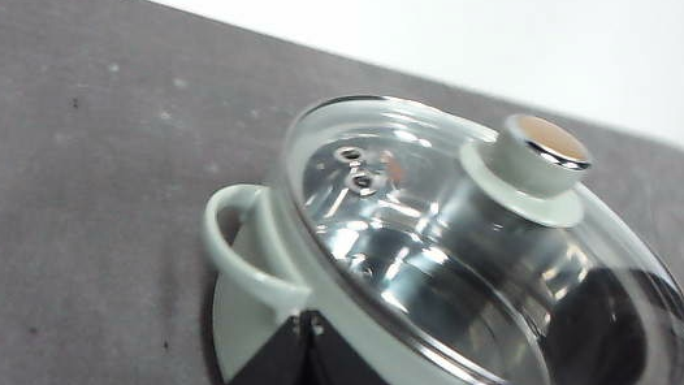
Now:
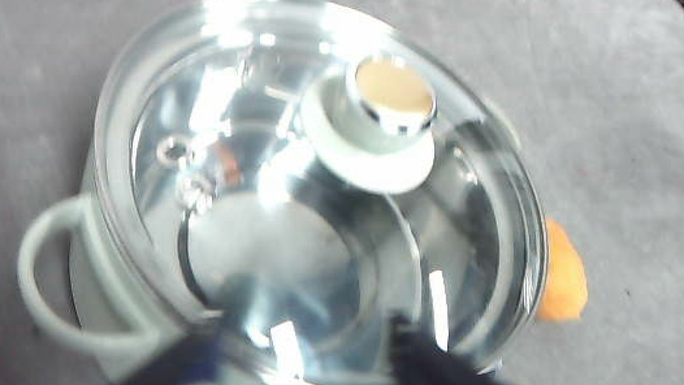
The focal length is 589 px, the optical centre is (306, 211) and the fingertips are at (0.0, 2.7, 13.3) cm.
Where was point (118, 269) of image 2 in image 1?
[284, 231]
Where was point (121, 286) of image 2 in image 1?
[282, 248]
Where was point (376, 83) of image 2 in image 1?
[537, 128]
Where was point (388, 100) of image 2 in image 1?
[548, 141]
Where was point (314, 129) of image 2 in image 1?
[473, 168]
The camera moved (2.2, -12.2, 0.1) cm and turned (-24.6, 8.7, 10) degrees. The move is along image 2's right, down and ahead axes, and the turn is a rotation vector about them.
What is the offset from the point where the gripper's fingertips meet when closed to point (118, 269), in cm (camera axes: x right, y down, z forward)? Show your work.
Same point in image 1: (284, 231)
Lens distortion: small
Without the rotation = (284, 231) rotated by (24.6, -8.7, -10) degrees = (167, -23)
Shift in y = -23 - 269 = -292 px
Pixels from centre = -23 - 211 = -234 px
Depth = (focal length * move down - pixels from centre * move ahead) / shift = (589 * (-12.2) - (-234) * 0.1) / (-292) = (-7185.8 - (-23.4)) / (-292) = -7162.4 / (-292) = 24.5 cm
Right of the camera = (x - centre x) * depth / focal length = (118 - 306) * 24.5 / 589 = -7.8 cm
Down from the camera = (y - centre y) * depth / focal length = (269 - 211) * 24.5 / 589 = 2.4 cm
From the fingertips = (right, down, depth) - fingertips = (-7.8, 2.4, 24.5) - (0.0, 2.7, 13.3) = (-7.8, -0.3, 11.2) cm
Between the fingers? no
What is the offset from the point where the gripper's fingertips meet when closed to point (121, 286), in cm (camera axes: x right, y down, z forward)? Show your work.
Same point in image 1: (282, 248)
Lens distortion: small
Without the rotation = (282, 248) rotated by (24.6, -8.7, -10) degrees = (169, -3)
Shift in y = -3 - 286 = -289 px
Pixels from centre = -3 - 211 = -214 px
Depth = (focal length * move down - pixels from centre * move ahead) / shift = (589 * (-12.2) - (-214) * 0.1) / (-289) = (-7185.8 - (-21.4)) / (-289) = -7164.4 / (-289) = 24.8 cm
Right of the camera = (x - centre x) * depth / focal length = (121 - 306) * 24.8 / 589 = -7.8 cm
Down from the camera = (y - centre y) * depth / focal length = (286 - 211) * 24.8 / 589 = 3.2 cm
From the fingertips = (right, down, depth) - fingertips = (-7.8, 3.2, 24.8) - (0.0, 2.7, 13.3) = (-7.8, 0.5, 11.5) cm
Between the fingers? no
